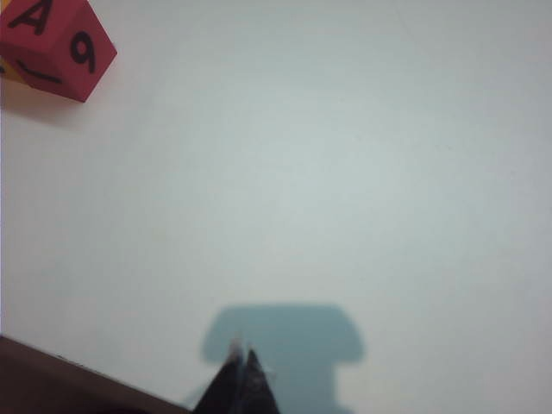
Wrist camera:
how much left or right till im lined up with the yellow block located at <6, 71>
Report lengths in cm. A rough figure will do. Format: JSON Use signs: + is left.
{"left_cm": 20}
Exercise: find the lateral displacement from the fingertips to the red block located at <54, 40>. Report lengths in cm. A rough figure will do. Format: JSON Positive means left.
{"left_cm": 14}
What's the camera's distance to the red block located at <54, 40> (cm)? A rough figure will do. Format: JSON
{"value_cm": 25}
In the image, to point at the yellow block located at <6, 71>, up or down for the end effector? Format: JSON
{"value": "up"}
